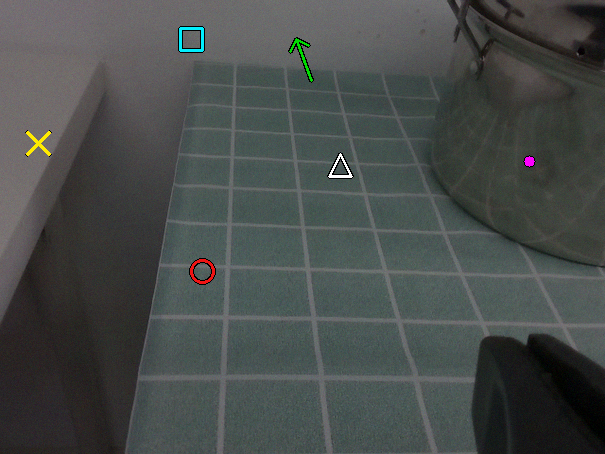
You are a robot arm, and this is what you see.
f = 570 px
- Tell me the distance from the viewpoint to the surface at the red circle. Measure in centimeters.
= 33.2
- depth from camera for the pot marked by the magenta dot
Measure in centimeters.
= 35.0
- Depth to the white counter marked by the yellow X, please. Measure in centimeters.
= 42.1
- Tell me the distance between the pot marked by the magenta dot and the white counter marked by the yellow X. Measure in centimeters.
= 33.9
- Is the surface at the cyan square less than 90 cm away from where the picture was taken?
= yes
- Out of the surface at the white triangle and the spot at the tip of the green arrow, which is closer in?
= surface at the white triangle
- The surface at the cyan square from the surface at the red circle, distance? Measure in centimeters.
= 29.3
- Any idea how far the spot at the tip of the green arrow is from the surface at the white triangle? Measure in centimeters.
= 17.4
